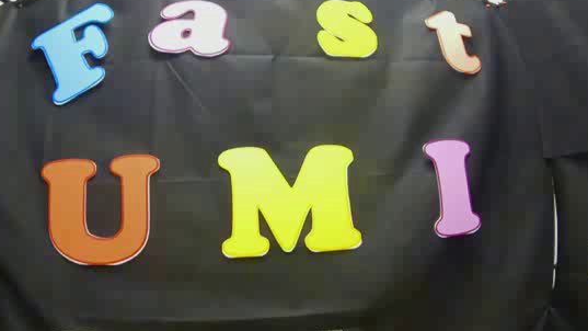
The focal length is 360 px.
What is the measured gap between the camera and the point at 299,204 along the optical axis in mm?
770

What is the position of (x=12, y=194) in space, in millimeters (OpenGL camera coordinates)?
(-647, -52, -617)

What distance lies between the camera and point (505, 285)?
802mm

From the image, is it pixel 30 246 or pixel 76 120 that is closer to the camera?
pixel 30 246

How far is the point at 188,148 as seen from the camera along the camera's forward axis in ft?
2.512

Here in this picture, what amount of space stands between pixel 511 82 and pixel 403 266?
75.0 centimetres

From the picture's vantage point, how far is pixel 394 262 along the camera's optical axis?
0.768m

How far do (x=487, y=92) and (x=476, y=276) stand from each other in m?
0.583

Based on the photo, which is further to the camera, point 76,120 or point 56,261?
point 76,120

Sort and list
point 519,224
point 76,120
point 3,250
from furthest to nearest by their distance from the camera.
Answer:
point 519,224
point 76,120
point 3,250

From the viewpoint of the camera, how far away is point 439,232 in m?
0.800

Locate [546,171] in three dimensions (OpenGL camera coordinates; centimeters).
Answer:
(80.4, 1.4, -89.7)

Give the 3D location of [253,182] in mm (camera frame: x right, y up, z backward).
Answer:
(-89, -42, -766)

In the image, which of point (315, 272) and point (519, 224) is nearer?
point (315, 272)

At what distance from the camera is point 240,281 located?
70.3cm

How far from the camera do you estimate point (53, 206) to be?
661mm

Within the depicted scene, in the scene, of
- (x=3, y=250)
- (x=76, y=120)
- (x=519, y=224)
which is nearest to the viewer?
(x=3, y=250)

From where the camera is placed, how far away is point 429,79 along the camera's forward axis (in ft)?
2.943

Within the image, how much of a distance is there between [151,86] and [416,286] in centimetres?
84.3

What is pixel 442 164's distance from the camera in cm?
83.7

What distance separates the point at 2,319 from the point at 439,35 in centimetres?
148.6

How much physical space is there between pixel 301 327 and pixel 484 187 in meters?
0.622

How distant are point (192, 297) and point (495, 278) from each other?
792mm
